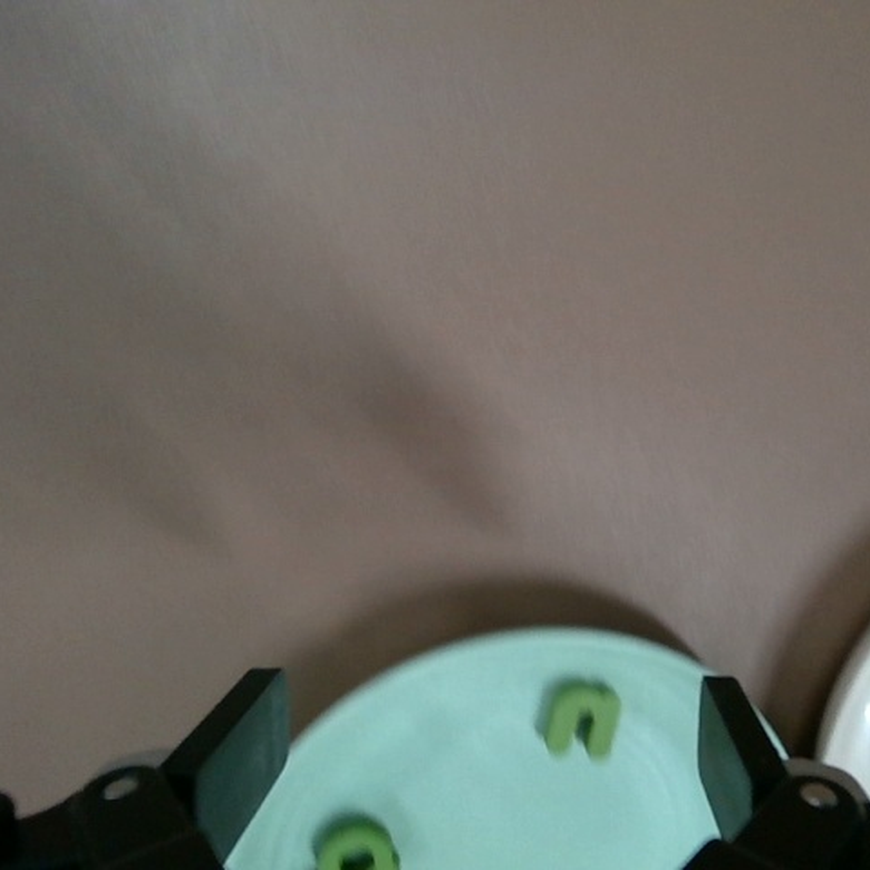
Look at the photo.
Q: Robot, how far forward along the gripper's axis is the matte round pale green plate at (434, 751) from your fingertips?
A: 7.2 cm
